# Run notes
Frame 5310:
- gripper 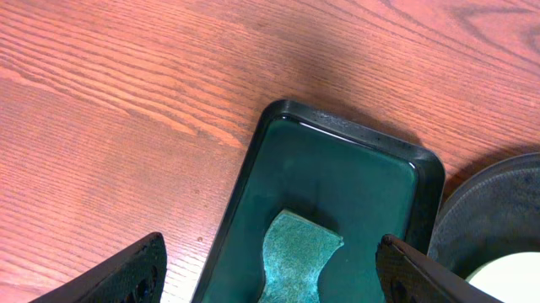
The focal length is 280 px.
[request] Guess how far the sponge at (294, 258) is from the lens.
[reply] About 24.8 centimeters from the camera.
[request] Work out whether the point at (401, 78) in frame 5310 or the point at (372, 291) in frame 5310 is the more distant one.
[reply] I think the point at (401, 78) in frame 5310.
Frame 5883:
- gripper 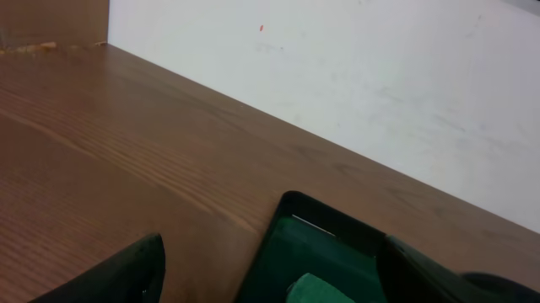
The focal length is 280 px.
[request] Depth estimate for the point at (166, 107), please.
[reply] The camera is 50.1 centimeters from the point at (166, 107).
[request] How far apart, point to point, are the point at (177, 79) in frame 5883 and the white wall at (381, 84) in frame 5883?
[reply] roughly 44.3 centimeters
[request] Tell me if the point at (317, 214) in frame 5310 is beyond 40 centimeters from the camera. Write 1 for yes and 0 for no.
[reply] 0
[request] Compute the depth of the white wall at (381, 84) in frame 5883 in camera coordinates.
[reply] 54.9 centimeters from the camera.
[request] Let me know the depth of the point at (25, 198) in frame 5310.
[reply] Close to 27.4 centimeters.
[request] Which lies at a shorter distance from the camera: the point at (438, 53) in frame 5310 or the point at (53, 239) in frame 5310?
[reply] The point at (53, 239) in frame 5310 is nearer.
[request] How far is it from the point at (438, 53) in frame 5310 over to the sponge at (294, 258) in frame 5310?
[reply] ~30.0 centimeters
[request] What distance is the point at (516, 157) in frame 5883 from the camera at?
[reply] Estimated at 54.5 centimeters.
